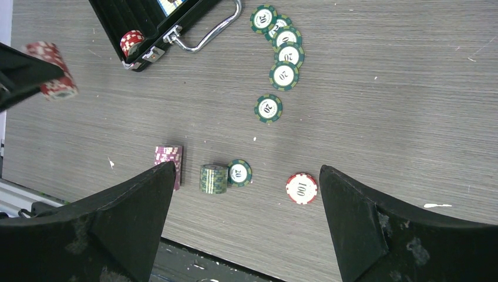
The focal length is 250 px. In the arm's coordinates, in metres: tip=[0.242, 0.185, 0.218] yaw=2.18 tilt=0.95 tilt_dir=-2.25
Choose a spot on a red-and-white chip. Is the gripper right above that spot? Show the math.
Red-and-white chip: pixel (301, 187)
Spot straight below the gripper: (303, 156)
Gap right in the picture ~ -0.002 m
Gap up in the picture ~ -0.041 m
Picture right, in the arm's axes = (cos(yaw), sin(yaw)) = (cos(2.18), sin(2.18)) = (-0.572, 0.820)
Picture up, in the arm's axes = (-sin(yaw), cos(yaw)) = (-0.820, -0.572)
Move = gap right * picture right + gap up * picture up = -0.002 * (-0.572, 0.820) + (-0.041) * (-0.820, -0.572) = (0.035, 0.022) m
Target = tip + move = (0.242, 0.185) + (0.035, 0.022) = (0.277, 0.207) m
Length of the move = sqrt(0.035**2 + 0.022**2) = 0.041 m
Lined up (within 0.02 m)? 0.041 >= 0.02, so no
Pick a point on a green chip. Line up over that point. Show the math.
Green chip: pixel (263, 17)
Spot straight below the gripper: (303, 156)
Gap right in the picture ~ -0.052 m
Gap up in the picture ~ 0.191 m
Picture right, in the arm's axes = (cos(yaw), sin(yaw)) = (cos(2.18), sin(2.18)) = (-0.572, 0.820)
Picture up, in the arm's axes = (-sin(yaw), cos(yaw)) = (-0.820, -0.572)
Move = gap right * picture right + gap up * picture up = -0.052 * (-0.572, 0.820) + 0.191 * (-0.820, -0.572) = (-0.127, -0.152) m
Target = tip + move = (0.242, 0.185) + (-0.127, -0.152) = (0.115, 0.033) m
Length of the move = sqrt((-0.127)**2 + (-0.152)**2) = 0.198 m
Lined up before the move (within 0.02 m)? 0.198 >= 0.02, so no
